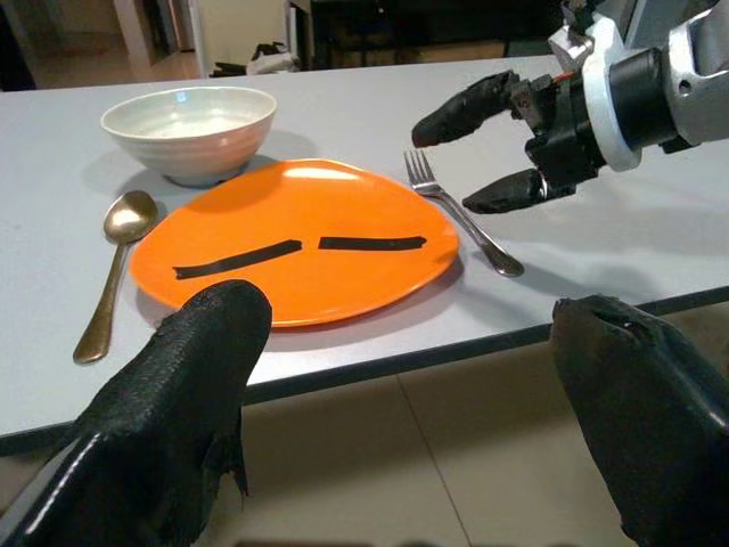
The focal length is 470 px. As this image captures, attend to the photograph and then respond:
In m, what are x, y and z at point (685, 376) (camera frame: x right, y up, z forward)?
(0.044, -0.014, 0.065)

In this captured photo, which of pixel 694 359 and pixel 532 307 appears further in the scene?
pixel 532 307

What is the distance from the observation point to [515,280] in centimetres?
31.9

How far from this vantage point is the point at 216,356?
7.5cm

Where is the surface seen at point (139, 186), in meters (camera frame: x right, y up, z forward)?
(-0.217, 0.085, 0.435)

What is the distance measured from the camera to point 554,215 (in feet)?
1.271

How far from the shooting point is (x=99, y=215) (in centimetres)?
39.3

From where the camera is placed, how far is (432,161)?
18.58 inches

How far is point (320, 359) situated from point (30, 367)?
163mm

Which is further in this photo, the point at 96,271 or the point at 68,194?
the point at 68,194

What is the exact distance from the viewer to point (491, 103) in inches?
10.26

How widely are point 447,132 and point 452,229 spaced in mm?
83

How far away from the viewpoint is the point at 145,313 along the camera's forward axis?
29.2 centimetres

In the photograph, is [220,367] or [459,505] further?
[459,505]

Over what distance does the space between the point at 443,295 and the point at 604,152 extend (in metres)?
0.126

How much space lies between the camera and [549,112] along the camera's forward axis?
0.242 meters

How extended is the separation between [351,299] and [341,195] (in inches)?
5.63

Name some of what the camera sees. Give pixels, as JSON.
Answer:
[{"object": "silver fork", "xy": [461, 214]}]
